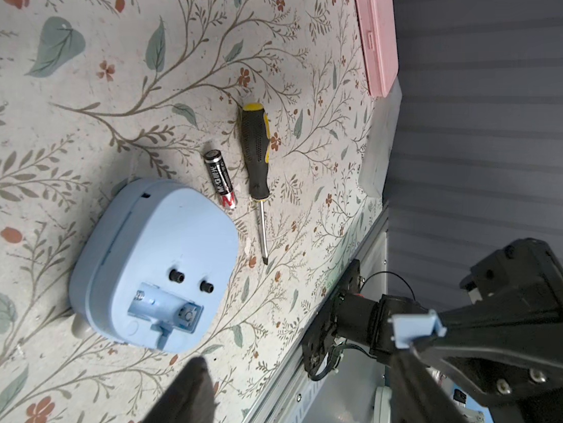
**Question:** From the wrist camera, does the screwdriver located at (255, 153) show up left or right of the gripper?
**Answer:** left

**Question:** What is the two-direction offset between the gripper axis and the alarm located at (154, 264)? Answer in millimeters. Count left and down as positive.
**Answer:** (79, 36)

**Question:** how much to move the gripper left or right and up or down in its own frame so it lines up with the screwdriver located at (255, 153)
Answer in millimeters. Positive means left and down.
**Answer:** (37, 27)

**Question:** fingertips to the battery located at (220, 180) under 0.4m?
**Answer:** yes

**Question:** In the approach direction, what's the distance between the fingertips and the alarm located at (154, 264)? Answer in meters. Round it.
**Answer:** 0.09

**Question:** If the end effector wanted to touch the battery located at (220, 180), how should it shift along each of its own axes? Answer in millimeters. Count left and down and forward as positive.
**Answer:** (61, 35, 178)

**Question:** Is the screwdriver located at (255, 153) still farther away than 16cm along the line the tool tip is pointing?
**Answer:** yes

